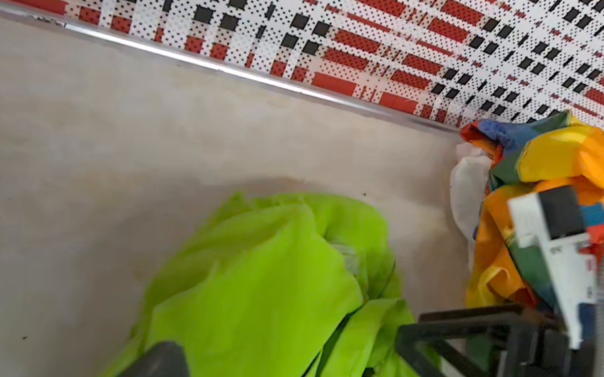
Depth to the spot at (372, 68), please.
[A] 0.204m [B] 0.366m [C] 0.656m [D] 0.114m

[C] 0.656m

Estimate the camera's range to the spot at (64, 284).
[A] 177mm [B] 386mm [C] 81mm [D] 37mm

[B] 386mm

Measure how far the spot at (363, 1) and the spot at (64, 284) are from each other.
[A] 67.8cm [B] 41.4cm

[B] 41.4cm

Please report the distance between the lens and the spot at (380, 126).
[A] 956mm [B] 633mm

[B] 633mm

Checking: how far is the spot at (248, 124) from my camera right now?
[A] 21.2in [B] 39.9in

[A] 21.2in

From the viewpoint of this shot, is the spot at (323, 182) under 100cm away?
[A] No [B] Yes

[B] Yes

